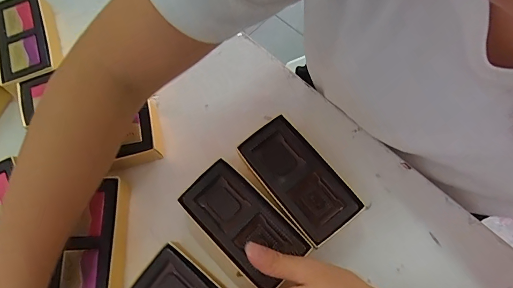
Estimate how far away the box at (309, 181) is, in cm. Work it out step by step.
Edges: (257, 130), (341, 227)
Real size ≈ 11.9 cm
Size in the image = sqrt((341 - 257)^2 + (227 - 130)^2) = 128 px
Focal length ≈ 350 px
Distance = focal length * real size / size in the image = 350 * 11.9 / 128 = 32.5 cm
